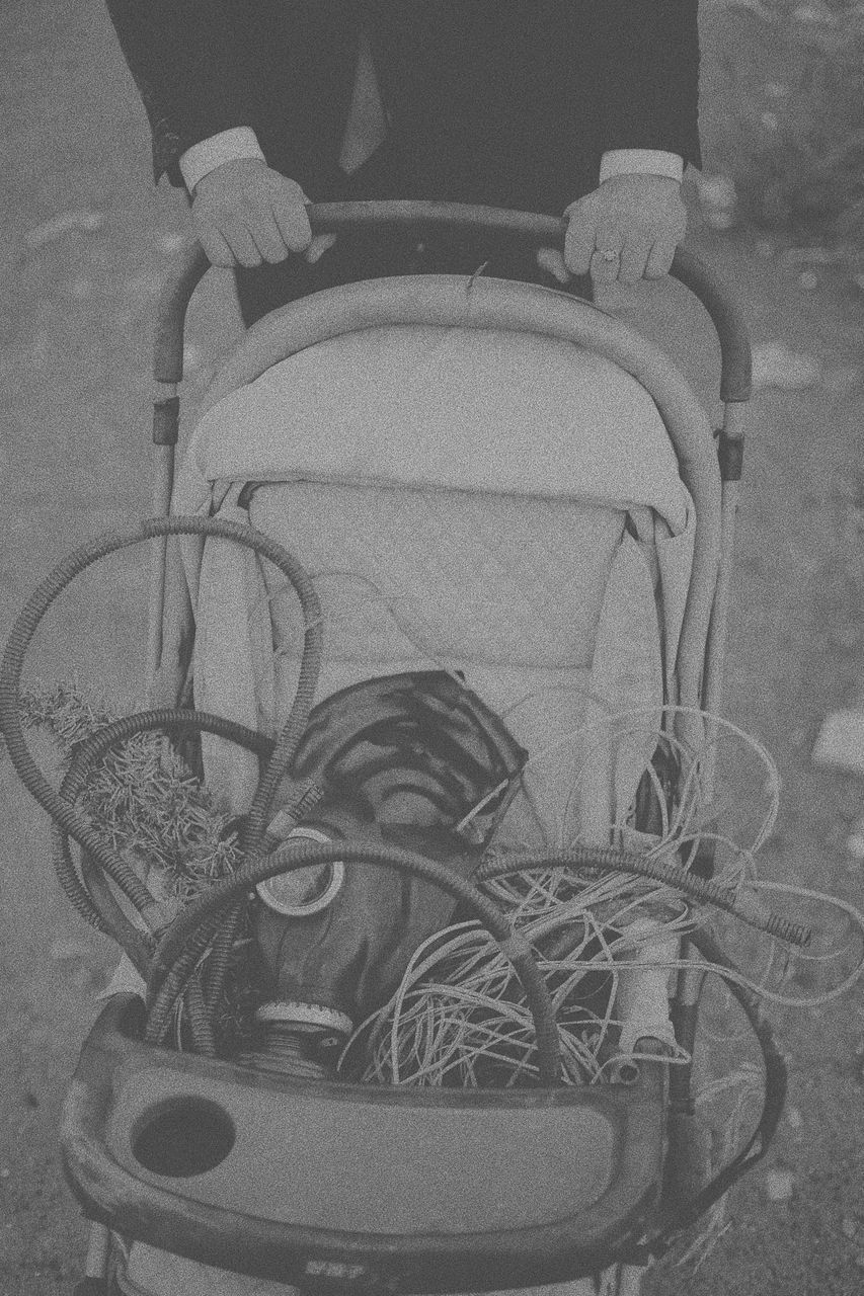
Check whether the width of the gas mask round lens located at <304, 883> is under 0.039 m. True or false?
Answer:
false
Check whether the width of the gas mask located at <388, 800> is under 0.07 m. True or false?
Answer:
false
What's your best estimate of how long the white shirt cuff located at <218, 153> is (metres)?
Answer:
Best guess, 0.07 m.
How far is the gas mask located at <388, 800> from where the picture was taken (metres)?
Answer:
Approximately 1.40 m.
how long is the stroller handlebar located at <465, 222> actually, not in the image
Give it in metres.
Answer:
I'd put the stroller handlebar located at <465, 222> at 0.44 m.
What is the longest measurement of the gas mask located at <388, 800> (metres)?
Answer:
Around 0.33 m, longest side.
